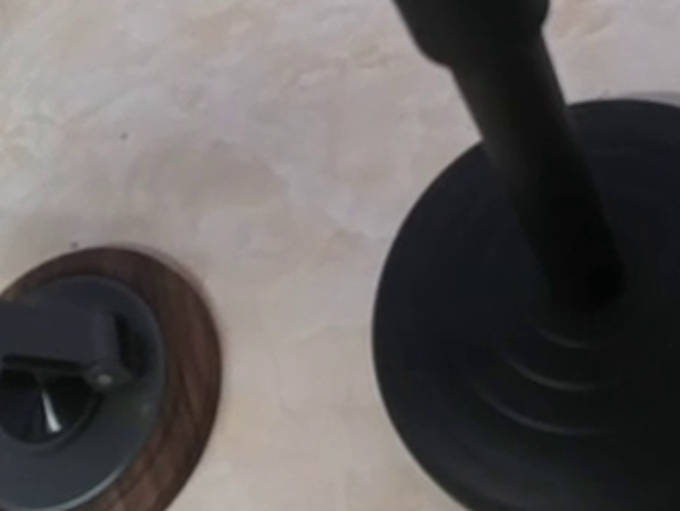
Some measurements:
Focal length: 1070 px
- How far is the spot at column 168, row 135 to the spot at column 662, row 206 in centimeters? Don't use digits.
- Sixteen centimetres.
- Would the spot at column 383, row 359 be more than 40 centimetres from the camera in this shot? True or false?
- False.
- How much farther off is the spot at column 622, row 57 than the spot at column 517, row 386 in centimeters? Don't use digits.
- Five centimetres.
